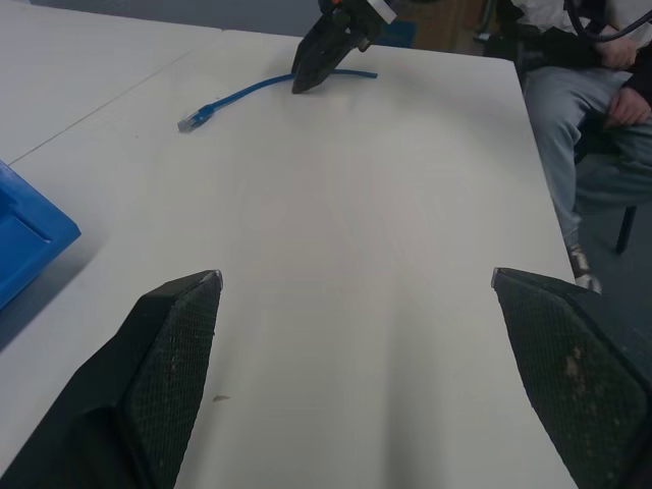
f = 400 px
Where along the depth axis is point (349, 401), counting from the camera (centimetres)? Answer in a sentence. Point (349, 401) is at a depth of 16.7 cm.
For point (101, 123) and point (235, 395), which is farther from the camera? Answer in a sentence. For point (101, 123) versus point (235, 395), the deeper object is point (101, 123).
Point (308, 222) or point (597, 393): which one is nearer the camera? Answer in a sentence. In the comparison between point (308, 222) and point (597, 393), the closer to the camera is point (597, 393).
Has point (431, 91) got more than 90 cm of space between it and the camera? (Y/N) N
Find the distance between point (291, 311) and the camera. In centimetres, please. Answer in a sentence. The range from the camera to point (291, 311) is 20.0 cm.
